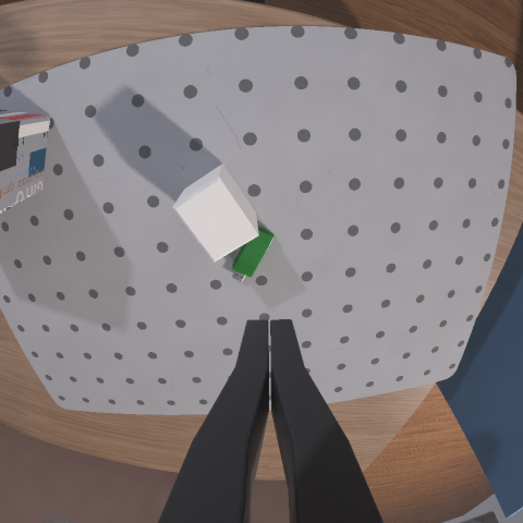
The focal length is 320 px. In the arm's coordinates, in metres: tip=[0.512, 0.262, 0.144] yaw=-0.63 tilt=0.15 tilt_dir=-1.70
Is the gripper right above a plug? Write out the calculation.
Plug: pixel (252, 255)
Spot straight below the gripper: (258, 244)
Offset right in the image ~ -0.004 m
Offset up in the image ~ -0.008 m
Image right, in the arm's axes = (cos(yaw), sin(yaw)) = (cos(-0.63), sin(-0.63)) = (0.808, -0.589)
Image up, in the arm's axes = (-sin(yaw), cos(yaw)) = (0.589, 0.808)
Move = offset right * image right + offset up * image up = -0.004 * (0.808, -0.589) + (-0.008) * (0.589, 0.808) = (-0.008, -0.004) m
New position = tip + move = (0.512, 0.262) + (-0.008, -0.004) = (0.504, 0.258) m
Length of the move = sqrt((-0.008)**2 + (-0.004)**2) = 0.009 m
Lined up (within 0.02 m)? 0.009 < 0.02, so yes
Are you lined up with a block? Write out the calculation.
Block: pixel (217, 214)
Spot straight below the gripper: (258, 244)
Offset right in the image ~ -0.021 m
Offset up in the image ~ 0.033 m
Image right, in the arm's axes = (cos(yaw), sin(yaw)) = (cos(-0.63), sin(-0.63)) = (0.808, -0.589)
Image up, in the arm's axes = (-sin(yaw), cos(yaw)) = (0.589, 0.808)
Move = offset right * image right + offset up * image up = -0.021 * (0.808, -0.589) + 0.033 * (0.589, 0.808) = (0.002, 0.039) m
New position = tip + move = (0.512, 0.262) + (0.002, 0.039) = (0.514, 0.301) m
Length of the move = sqrt(0.002**2 + 0.039**2) = 0.039 m
Lined up (within 0.02 m)? 0.039 >= 0.02, so no
